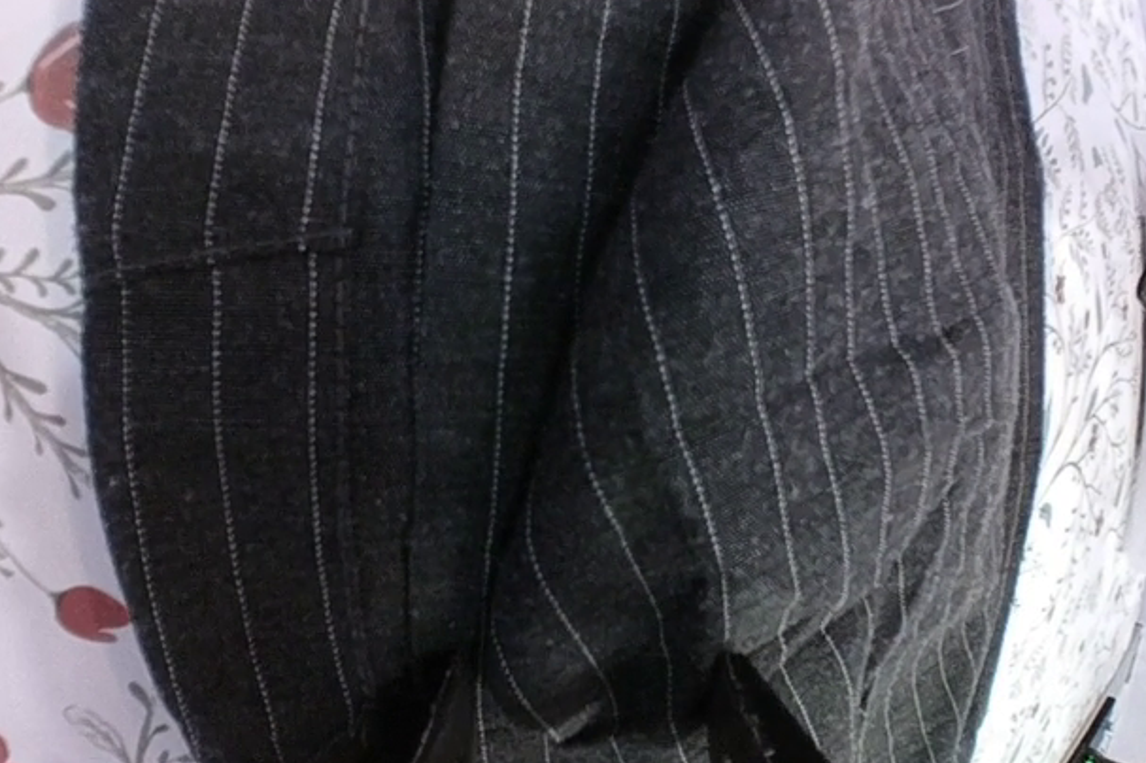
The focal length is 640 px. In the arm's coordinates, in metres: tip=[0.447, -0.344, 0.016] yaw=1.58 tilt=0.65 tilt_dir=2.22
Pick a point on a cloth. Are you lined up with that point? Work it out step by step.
Cloth: at (565, 271)
Spot straight below the gripper: (592, 681)
Offset right in the image ≈ -0.006 m
Offset up in the image ≈ 0.064 m
Image right, in the arm's axes = (cos(yaw), sin(yaw)) = (cos(1.58), sin(1.58)) = (-0.009, 1.000)
Image up, in the arm's axes = (-sin(yaw), cos(yaw)) = (-1.000, -0.009)
Move = offset right × image right + offset up × image up = -0.006 × (-0.009, 1.000) + 0.064 × (-1.000, -0.009) = (-0.064, -0.007) m
New position = tip + move = (0.447, -0.344) + (-0.064, -0.007) = (0.383, -0.351) m
Length of the move = √((-0.064)² + (-0.007)²) = 0.064 m
Lined up (within 0.02 m)? 0.064 ≥ 0.02, so no
